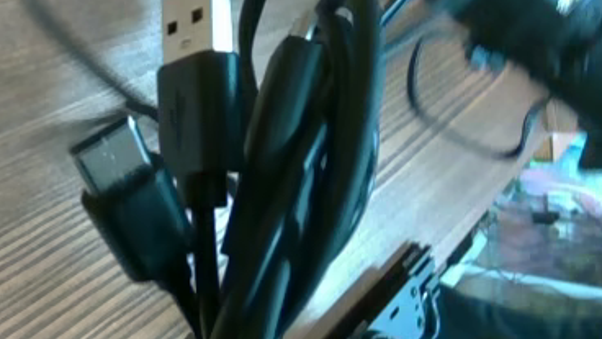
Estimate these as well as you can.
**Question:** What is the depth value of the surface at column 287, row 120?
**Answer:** The surface at column 287, row 120 sits about 3.7 in away.

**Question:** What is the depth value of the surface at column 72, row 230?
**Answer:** The surface at column 72, row 230 sits about 10.8 in away.

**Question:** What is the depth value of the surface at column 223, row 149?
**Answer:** The surface at column 223, row 149 sits about 4.1 in away.

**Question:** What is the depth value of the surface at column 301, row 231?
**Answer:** The surface at column 301, row 231 sits about 3.6 in away.

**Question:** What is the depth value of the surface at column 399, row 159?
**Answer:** The surface at column 399, row 159 sits about 20.5 in away.

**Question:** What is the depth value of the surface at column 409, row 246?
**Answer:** The surface at column 409, row 246 sits about 21.6 in away.

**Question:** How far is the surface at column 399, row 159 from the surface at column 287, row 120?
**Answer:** Roughly 17.2 in.

